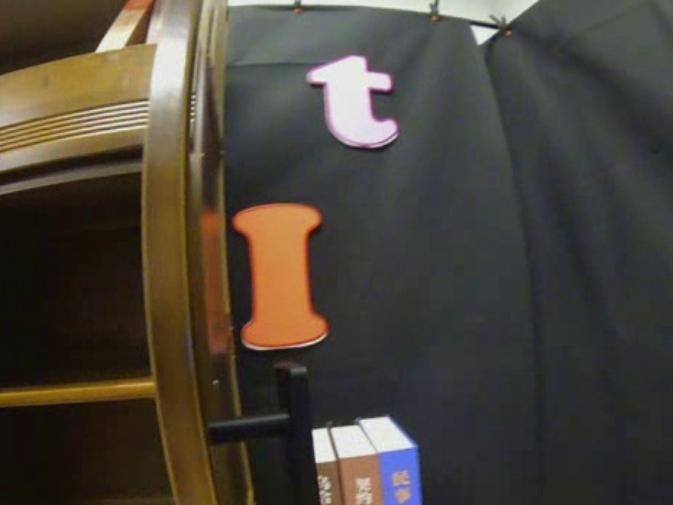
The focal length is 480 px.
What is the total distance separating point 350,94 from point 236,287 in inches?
21.64

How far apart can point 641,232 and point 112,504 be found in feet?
3.424

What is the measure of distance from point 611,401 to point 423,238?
0.515m

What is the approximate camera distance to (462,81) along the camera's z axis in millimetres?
1061

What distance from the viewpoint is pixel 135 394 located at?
33.4 cm

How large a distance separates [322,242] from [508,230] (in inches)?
15.81

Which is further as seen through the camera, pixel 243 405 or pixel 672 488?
pixel 243 405

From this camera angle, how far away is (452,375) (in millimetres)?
870

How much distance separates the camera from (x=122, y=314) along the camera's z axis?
665 millimetres

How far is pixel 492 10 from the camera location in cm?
120.3

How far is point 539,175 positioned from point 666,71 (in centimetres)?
40.8

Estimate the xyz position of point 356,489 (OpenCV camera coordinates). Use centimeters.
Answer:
(1.9, 24.7, 37.5)

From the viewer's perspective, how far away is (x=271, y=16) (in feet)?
3.504

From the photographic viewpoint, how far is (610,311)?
2.360 feet

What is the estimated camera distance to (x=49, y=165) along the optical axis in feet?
1.180

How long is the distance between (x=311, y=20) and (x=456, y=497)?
1.319m

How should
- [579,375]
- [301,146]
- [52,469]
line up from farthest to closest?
[301,146]
[579,375]
[52,469]

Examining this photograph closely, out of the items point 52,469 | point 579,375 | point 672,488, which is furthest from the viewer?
point 579,375

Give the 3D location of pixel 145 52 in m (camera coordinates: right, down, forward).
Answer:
(-0.186, -0.238, 0.399)

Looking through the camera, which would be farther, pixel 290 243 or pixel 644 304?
pixel 290 243

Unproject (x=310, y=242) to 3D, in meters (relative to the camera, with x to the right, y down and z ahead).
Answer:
(-0.051, -0.024, 0.917)

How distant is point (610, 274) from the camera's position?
732mm
